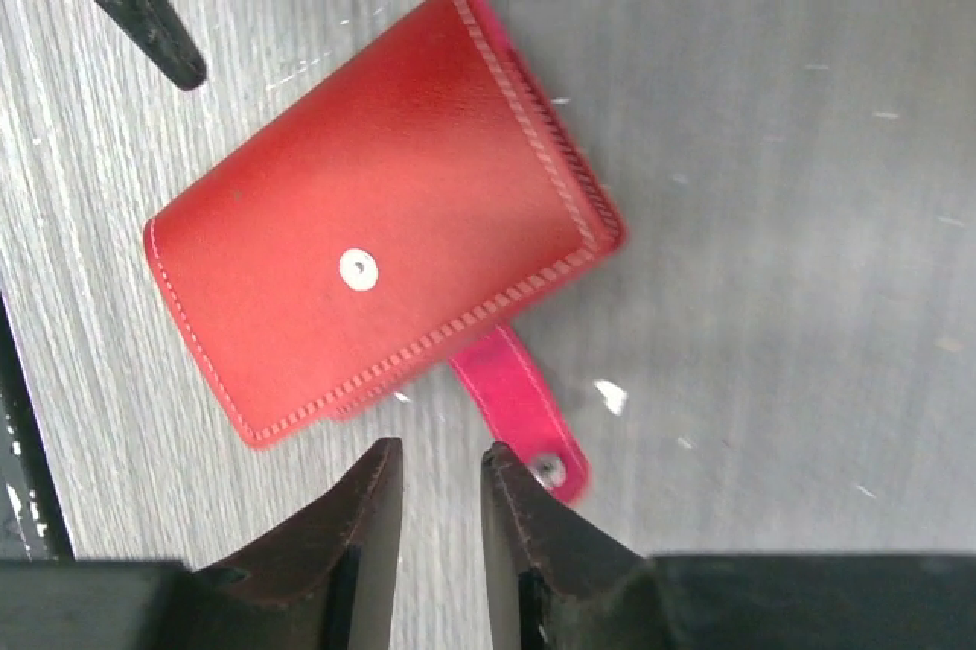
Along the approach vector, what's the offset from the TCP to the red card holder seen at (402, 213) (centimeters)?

4

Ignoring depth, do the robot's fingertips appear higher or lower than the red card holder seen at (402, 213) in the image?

lower

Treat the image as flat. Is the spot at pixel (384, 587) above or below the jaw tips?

below

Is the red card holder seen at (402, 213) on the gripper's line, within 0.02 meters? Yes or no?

no

